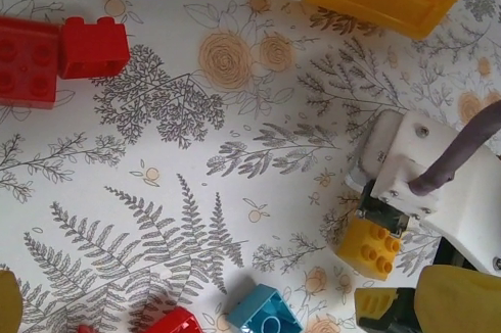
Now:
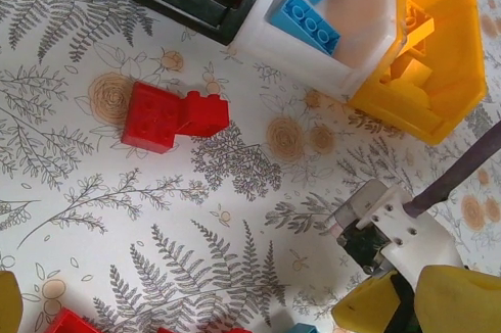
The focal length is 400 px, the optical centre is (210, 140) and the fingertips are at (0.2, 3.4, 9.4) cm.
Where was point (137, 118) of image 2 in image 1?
out of view
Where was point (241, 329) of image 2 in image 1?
[185, 308]
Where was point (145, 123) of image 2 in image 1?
[7, 74]
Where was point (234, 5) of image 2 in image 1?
out of view
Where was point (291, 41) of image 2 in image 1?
out of view
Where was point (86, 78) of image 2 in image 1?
out of view
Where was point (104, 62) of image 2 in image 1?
out of view
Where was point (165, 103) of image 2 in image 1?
[34, 41]
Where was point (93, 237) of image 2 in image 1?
out of view
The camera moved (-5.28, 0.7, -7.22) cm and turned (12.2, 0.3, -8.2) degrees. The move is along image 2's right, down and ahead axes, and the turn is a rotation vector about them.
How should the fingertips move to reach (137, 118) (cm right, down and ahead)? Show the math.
In image 1: out of view, so can't triangulate
Depth by eye ≈ 26.6 cm
Right of the camera = (x - centre x) · depth / focal length = (137 - 210) · 26.6 / 400 = -4.9 cm
Down from the camera = (y - centre y) · depth / focal length = (118 - 140) · 26.6 / 400 = -1.5 cm
Offset = (right, down, depth) - fingertips = (-4.9, -1.5, 26.6) - (0.2, 3.4, 9.4) = (-5.1, -4.9, 17.2) cm
If I closed now, would that point be between the fingertips? no
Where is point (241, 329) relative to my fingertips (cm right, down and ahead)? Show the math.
In image 1: (185, 308)
Lens distortion: small
Without the rotation = (185, 308) rotated by (-12.2, -0.3, 8.2) degrees = (146, 413)
Shift in x = 146 - 241 = -95 px
Pixels from centre = 146 - 210 = -64 px
Depth = (focal length · move right - pixels from centre · move ahead) / shift = (400 · (-5.28) - (-64) · (-7.22)) / (-95) = (-2112 - 462.08) / (-95) = -2574.08 / (-95) = 27.1 cm
Right of the camera = (x - centre x) · depth / focal length = (241 - 210) · 27.1 / 400 = 2.1 cm
Down from the camera = (y - centre y) · depth / focal length = (329 - 140) · 27.1 / 400 = 12.8 cm
Offset = (right, down, depth) - fingertips = (2.1, 12.8, 27.1) - (0.2, 3.4, 9.4) = (1.9, 9.4, 17.7) cm
If I closed now, would that point be between the fingertips? no
